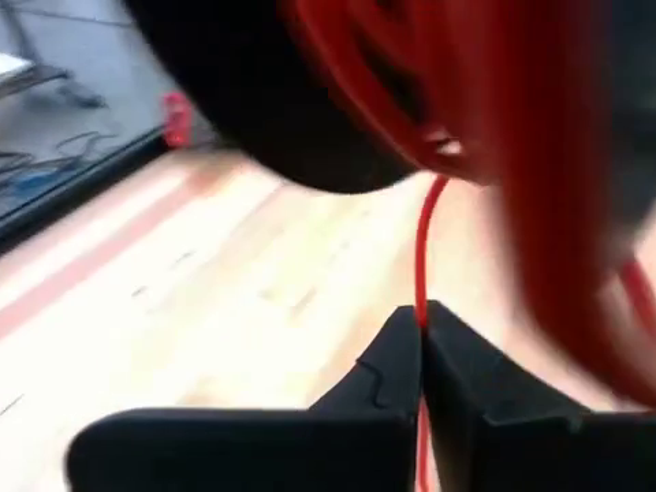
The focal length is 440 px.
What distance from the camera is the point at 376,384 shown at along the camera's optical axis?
0.212ft

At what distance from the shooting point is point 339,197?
38.7 centimetres

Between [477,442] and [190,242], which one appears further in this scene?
[190,242]

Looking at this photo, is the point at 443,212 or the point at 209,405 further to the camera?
the point at 443,212

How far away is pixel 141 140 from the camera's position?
454 millimetres

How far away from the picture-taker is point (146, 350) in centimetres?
28.3

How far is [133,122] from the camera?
2.414m

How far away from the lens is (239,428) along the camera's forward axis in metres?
0.035

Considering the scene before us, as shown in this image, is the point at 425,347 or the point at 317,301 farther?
the point at 317,301

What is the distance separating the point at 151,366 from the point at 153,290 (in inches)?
2.56

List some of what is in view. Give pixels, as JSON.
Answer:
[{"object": "red cord", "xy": [422, 260]}]

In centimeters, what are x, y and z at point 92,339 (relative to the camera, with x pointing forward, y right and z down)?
(29.4, -14.7, 5.9)

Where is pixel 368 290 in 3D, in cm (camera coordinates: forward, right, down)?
(30.2, 2.8, 3.0)

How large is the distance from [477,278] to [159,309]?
0.713 feet

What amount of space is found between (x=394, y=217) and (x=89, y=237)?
24.5 cm

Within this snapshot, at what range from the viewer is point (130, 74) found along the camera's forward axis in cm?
291.2

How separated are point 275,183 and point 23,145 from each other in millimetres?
2365

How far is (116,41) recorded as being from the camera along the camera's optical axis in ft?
11.077
